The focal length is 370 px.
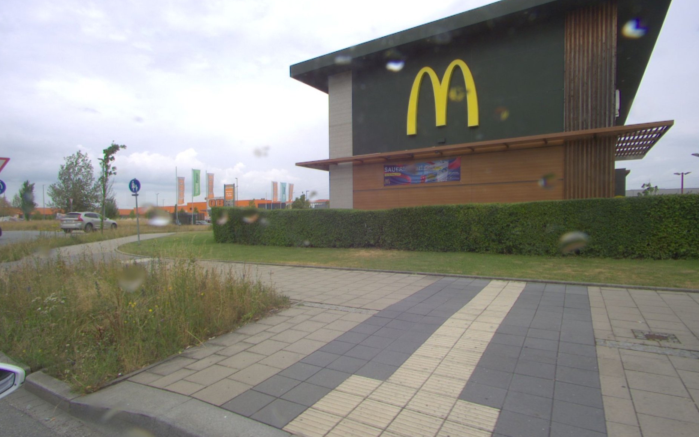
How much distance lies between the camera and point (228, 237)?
56.6ft

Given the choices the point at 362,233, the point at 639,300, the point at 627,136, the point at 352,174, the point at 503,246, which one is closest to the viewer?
the point at 639,300

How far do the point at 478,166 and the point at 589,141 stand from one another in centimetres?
418

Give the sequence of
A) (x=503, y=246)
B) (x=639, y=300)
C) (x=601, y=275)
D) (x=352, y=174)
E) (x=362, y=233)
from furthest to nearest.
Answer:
(x=352, y=174) → (x=362, y=233) → (x=503, y=246) → (x=601, y=275) → (x=639, y=300)

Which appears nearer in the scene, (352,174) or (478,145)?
(478,145)

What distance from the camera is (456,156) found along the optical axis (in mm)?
17004

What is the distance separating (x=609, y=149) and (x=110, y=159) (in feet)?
90.6

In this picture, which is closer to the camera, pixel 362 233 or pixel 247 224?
pixel 362 233

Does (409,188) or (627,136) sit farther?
(409,188)

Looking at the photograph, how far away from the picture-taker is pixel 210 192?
65.7 m

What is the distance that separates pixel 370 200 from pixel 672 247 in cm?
1288

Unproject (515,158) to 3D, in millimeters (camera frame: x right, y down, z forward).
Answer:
(7027, -2419, 15596)

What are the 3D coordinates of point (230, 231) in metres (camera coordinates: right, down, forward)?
(-5.52, 0.57, 17.11)

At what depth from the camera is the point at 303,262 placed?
31.7 ft

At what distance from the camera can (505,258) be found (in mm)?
9472

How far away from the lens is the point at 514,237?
32.7ft

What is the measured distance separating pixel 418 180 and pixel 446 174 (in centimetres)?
142

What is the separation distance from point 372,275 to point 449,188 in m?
10.6

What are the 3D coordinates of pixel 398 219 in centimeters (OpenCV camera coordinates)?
(159, 2, 1189)

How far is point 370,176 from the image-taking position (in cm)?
1944

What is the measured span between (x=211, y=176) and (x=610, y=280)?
6649 centimetres

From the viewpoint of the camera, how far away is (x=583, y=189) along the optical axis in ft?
46.8

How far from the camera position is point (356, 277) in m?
7.59
